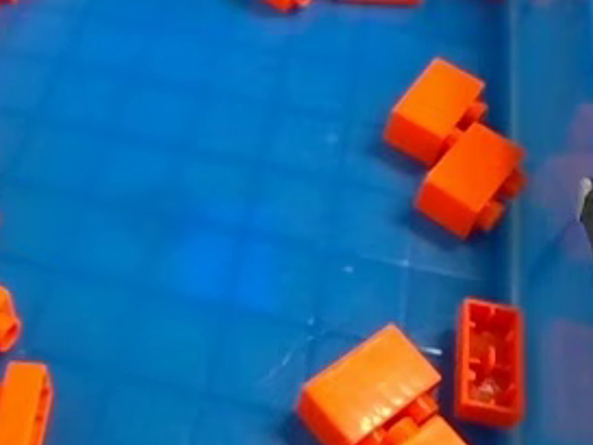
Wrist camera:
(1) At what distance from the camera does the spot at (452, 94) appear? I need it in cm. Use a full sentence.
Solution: The camera is separated from the spot at (452, 94) by 27.7 centimeters.
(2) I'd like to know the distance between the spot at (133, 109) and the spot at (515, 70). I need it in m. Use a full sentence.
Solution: As the crow flies, the spot at (133, 109) to the spot at (515, 70) is 0.130 meters.
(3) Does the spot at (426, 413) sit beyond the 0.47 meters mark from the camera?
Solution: no
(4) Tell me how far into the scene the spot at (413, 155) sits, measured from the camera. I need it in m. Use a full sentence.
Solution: The distance between the lens and the spot at (413, 155) is 0.275 meters.
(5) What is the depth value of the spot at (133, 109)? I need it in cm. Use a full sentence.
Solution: Looking through the camera, the spot at (133, 109) is about 27.5 centimeters away.
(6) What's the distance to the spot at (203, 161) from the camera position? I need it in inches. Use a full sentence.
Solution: The spot at (203, 161) sits 10.5 inches from the camera.
